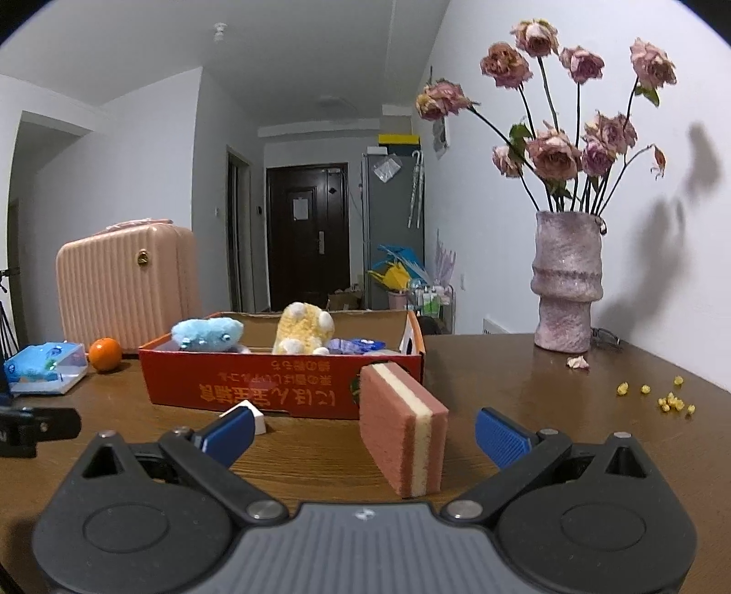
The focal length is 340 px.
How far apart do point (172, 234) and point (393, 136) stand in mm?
3009

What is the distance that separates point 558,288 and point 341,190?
4540mm

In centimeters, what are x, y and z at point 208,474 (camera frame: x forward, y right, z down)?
(6.6, -3.6, 3.2)

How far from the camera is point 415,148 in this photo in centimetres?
285.9

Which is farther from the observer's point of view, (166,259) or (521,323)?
(521,323)

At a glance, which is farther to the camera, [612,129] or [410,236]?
[410,236]

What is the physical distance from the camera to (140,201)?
2373 millimetres

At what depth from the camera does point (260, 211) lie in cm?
438.9

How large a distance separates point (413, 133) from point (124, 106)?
9.954ft

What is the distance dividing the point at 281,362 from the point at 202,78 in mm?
3280

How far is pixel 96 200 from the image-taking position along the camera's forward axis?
232.1 centimetres

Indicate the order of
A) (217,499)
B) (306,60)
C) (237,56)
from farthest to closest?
(306,60)
(237,56)
(217,499)

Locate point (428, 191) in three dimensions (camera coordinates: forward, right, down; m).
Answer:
(2.669, 0.526, -1.170)

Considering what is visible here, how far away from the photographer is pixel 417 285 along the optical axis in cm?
238.1

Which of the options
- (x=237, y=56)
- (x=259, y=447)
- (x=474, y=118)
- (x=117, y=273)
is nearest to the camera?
(x=259, y=447)

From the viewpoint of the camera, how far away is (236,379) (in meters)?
0.332

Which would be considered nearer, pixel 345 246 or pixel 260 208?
pixel 260 208

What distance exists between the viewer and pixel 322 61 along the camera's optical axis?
94.20 inches

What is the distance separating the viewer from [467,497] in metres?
0.061

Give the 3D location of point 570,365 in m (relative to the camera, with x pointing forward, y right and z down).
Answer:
(0.448, 0.309, 0.054)

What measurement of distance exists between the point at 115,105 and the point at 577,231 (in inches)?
152.31

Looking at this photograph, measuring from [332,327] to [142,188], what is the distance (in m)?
3.043

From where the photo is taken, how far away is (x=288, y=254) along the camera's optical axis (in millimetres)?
4733
